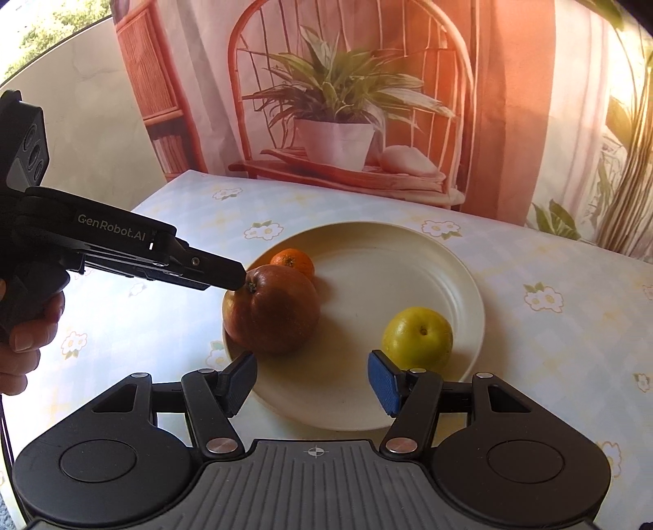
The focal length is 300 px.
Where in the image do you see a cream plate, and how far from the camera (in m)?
[408,253], 0.258 m

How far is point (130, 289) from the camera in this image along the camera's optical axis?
0.309 m

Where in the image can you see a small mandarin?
(294, 261)

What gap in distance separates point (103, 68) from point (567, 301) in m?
1.138

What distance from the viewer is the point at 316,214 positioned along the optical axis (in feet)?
1.174

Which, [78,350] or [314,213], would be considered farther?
[314,213]

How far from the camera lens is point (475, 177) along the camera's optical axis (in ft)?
1.277

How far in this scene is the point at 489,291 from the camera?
0.239m

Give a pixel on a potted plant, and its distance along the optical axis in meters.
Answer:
(339, 122), 0.425 meters

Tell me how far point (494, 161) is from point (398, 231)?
0.239 m

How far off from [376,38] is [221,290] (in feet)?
1.222

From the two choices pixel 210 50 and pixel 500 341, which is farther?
pixel 210 50

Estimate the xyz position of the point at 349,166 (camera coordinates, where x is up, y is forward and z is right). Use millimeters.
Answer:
(191, 471, 60)

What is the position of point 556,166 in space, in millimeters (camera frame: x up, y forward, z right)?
(167, 306, 345)

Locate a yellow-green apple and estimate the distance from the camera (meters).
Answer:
[418, 336], 0.168 meters

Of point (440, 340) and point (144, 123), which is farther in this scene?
point (144, 123)

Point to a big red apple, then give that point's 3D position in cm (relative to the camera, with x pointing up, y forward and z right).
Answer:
[274,314], at (-1.9, 19.1, -2.4)

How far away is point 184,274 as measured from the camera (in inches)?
6.34

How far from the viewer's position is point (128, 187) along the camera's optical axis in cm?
85.0

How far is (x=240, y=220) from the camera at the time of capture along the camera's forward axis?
0.372 m

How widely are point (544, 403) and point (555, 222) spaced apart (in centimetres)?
34.8

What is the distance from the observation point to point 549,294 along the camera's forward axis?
22.3 cm
